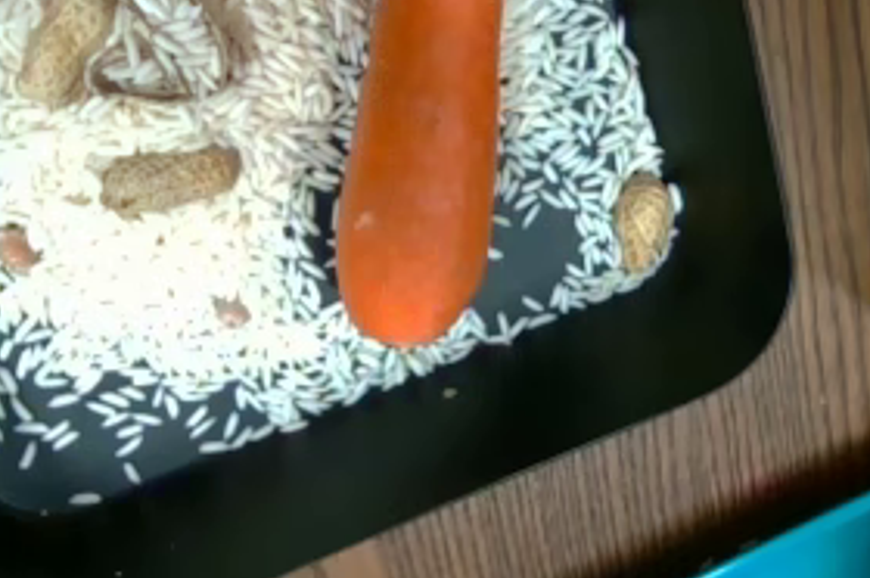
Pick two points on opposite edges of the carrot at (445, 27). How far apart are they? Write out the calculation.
Physical size ~ 2.4 cm
Opposite edges: (374, 22), (501, 31)
Size in the image = sqrt((501 - 374)**2 + (31 - 22)**2) = 127 px
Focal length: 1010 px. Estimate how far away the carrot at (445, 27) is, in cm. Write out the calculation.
Distance from the camera = focal length * physical size / size in the image = 1010 * 2.4 / 127 = 19.1 cm
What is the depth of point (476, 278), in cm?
20.5
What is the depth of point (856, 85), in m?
0.248
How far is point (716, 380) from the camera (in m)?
0.211
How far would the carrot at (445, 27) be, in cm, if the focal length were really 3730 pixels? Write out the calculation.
Distance from the camera = focal length * physical size / size in the image = 3730 * 2.4 / 127 = 70.5 cm
